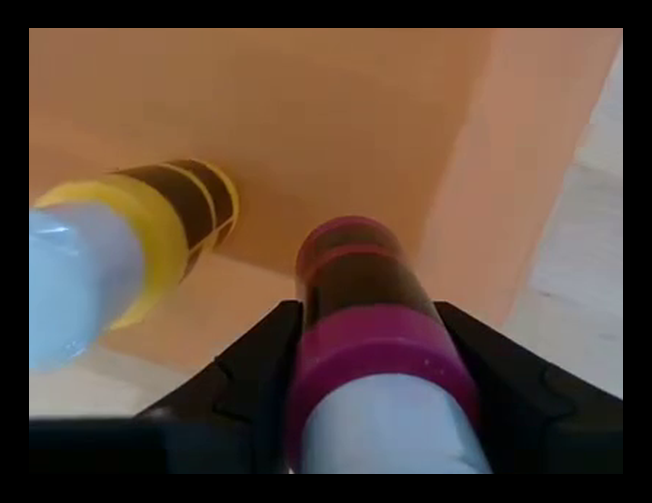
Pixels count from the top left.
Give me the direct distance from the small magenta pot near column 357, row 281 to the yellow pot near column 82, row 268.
About 49 mm
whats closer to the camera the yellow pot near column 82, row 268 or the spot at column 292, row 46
The yellow pot near column 82, row 268
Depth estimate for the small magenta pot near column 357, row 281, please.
About 91 mm
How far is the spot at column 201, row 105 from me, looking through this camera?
About 167 mm
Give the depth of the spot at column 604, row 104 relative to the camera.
About 162 mm
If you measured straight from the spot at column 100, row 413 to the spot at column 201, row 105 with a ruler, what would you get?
About 136 mm
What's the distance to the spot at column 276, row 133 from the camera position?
About 168 mm
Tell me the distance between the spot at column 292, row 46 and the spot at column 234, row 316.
About 102 mm
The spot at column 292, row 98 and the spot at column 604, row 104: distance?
About 109 mm
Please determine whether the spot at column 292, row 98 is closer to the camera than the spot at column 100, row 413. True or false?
True
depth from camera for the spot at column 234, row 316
About 187 mm
